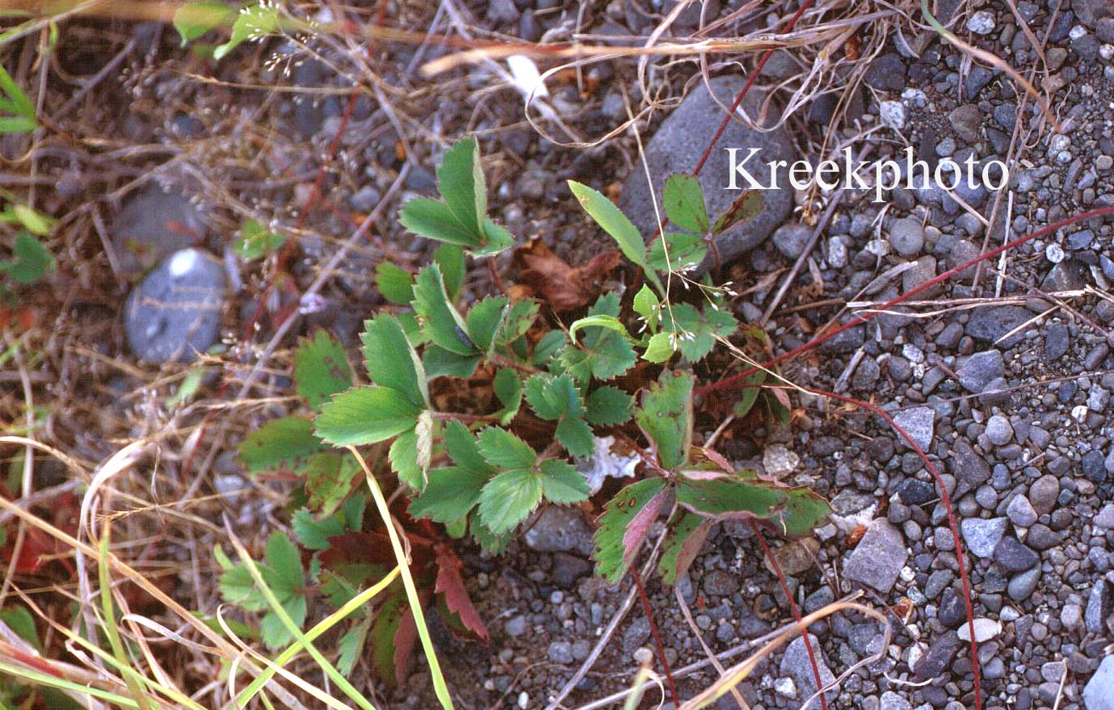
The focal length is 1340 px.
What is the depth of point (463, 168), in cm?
43.3
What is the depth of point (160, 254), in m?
0.574
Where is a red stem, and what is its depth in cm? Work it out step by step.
Location: (794, 612)
Edges: (752, 518), (826, 707)
Size in the image = sqrt((826 - 752)^2 + (707 - 518)^2) = 203 px
True size: about 6.4 cm
Depth = focal length * true size / size in the image = 1340 * 6.4 / 203 = 42.2 cm
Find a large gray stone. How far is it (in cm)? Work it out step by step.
Location: (717, 167)
Edges: (646, 154), (787, 178)
Size in the image = sqrt((787 - 646)^2 + (178 - 154)^2) = 143 px
True size: about 5.1 cm
Depth = focal length * true size / size in the image = 1340 * 5.1 / 143 = 47.8 cm
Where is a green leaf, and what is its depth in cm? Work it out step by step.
Location: (729, 498)
Edges: (678, 493), (784, 502)
Size in the image = sqrt((784 - 678)^2 + (502 - 493)^2) = 106 px
True size: about 3.3 cm
Depth = focal length * true size / size in the image = 1340 * 3.3 / 106 = 41.7 cm
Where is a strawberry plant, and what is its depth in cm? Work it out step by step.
Location: (514, 410)
Edges: (229, 571), (733, 321)
Size in the image = sqrt((733 - 229)^2 + (571 - 321)^2) = 563 px
True size: about 18.2 cm
Depth = focal length * true size / size in the image = 1340 * 18.2 / 563 = 43.3 cm
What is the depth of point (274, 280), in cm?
53.9
